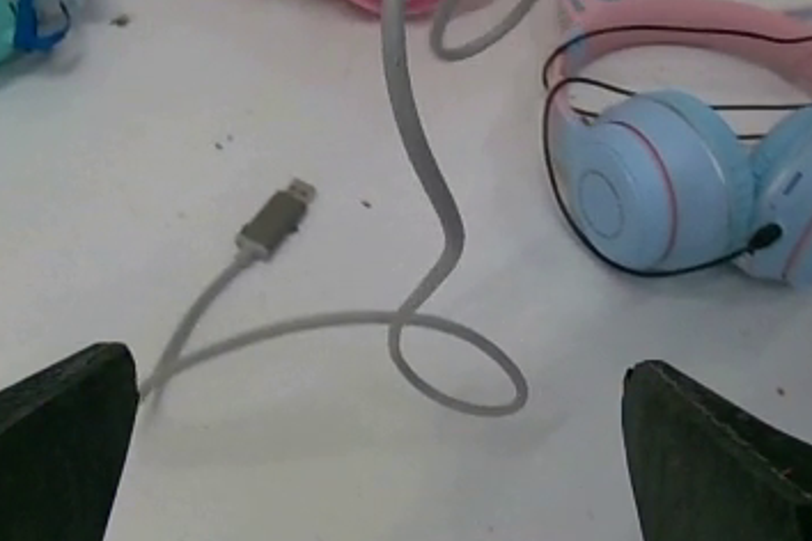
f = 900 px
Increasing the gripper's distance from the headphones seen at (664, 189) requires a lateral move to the left.
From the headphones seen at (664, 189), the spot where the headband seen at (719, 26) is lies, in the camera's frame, 7.1 centimeters right, 10.8 centimeters up and 13.7 centimeters forward.
